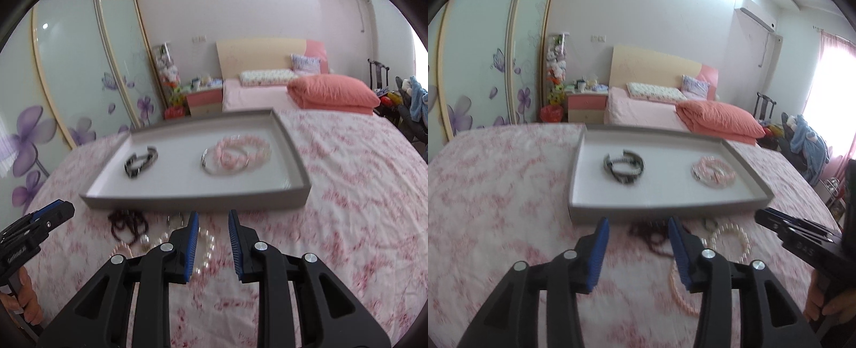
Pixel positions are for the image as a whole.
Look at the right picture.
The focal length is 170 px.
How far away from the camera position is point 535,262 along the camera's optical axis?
5.39 inches

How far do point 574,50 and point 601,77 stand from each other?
20.68 inches

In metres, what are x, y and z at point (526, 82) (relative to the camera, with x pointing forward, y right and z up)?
(1.334, -1.187, 0.971)

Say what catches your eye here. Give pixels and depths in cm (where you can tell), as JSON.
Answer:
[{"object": "grey tray", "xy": [668, 209], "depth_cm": 19.2}, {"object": "pink floral cloth", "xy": [483, 193]}, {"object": "white pearl bracelet", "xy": [730, 242]}, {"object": "black bracelet", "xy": [624, 167]}, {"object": "dark red bead string", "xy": [653, 237]}, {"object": "pink pearl strand", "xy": [679, 289]}]

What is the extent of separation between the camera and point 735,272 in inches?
2.53

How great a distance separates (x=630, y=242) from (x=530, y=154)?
238 mm

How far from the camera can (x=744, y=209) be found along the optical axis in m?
0.237

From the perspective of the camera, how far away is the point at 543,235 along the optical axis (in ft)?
0.541

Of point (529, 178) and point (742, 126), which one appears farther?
point (742, 126)

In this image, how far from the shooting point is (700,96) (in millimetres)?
2081

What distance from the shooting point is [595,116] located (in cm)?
189.7

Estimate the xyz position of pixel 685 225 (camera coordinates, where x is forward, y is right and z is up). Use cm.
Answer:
(21.5, 5.8, -6.6)

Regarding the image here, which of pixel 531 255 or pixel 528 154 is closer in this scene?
pixel 531 255

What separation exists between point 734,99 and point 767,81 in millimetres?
891

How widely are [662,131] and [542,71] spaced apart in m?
2.129

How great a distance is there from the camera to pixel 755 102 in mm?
2548

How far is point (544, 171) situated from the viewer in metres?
0.247

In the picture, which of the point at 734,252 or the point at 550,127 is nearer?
the point at 734,252
